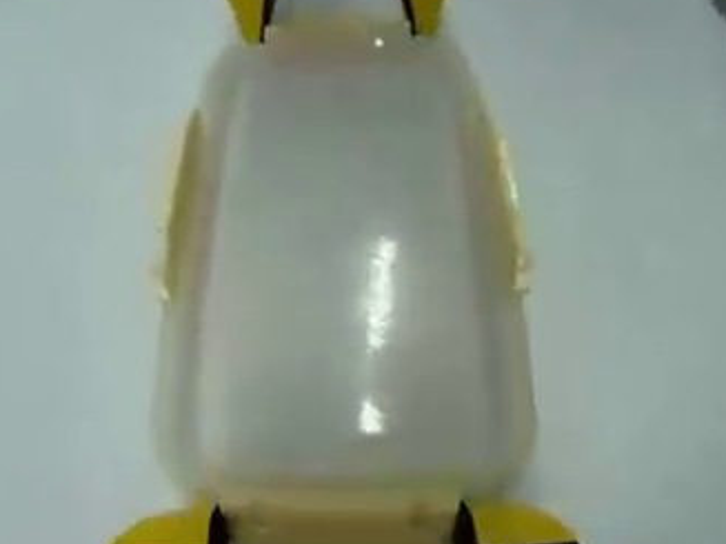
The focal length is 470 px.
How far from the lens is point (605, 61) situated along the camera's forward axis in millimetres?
196

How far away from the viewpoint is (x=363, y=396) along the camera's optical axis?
0.124 m

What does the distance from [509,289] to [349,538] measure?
3.36 inches

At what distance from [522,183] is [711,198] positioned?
0.095 meters

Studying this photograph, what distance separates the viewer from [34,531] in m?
0.113

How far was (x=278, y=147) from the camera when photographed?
0.160 metres

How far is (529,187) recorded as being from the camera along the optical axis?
0.536 feet

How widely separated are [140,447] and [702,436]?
18.8 cm

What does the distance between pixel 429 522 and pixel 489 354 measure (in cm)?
4.9

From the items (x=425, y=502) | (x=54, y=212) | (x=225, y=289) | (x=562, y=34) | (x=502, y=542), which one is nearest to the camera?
(x=502, y=542)

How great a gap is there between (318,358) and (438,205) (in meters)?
0.061

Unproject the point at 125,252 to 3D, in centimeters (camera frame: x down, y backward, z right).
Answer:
(-0.8, -15.4, -8.5)

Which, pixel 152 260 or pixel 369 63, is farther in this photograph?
pixel 369 63

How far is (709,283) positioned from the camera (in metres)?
0.149

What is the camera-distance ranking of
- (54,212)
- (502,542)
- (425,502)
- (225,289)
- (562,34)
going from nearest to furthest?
1. (502,542)
2. (425,502)
3. (225,289)
4. (54,212)
5. (562,34)

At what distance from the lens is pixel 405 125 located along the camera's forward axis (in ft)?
0.531

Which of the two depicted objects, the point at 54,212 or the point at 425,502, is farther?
the point at 54,212

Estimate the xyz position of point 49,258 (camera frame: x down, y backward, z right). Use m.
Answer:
(-0.006, -0.154, -0.121)

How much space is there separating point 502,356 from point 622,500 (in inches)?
2.54

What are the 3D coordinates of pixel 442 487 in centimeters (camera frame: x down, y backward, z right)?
(5.6, -11.4, 2.2)

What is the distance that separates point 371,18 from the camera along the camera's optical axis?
201 mm

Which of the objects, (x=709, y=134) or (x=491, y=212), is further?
(x=709, y=134)

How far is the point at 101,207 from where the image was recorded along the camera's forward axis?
0.162 meters
